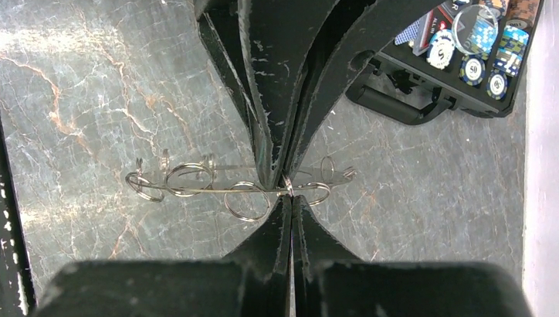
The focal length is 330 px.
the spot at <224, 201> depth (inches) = 15.7
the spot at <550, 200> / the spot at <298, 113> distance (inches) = 23.8
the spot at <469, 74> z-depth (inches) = 16.2
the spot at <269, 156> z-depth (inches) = 5.2
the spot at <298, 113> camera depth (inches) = 4.6
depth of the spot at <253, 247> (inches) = 3.4
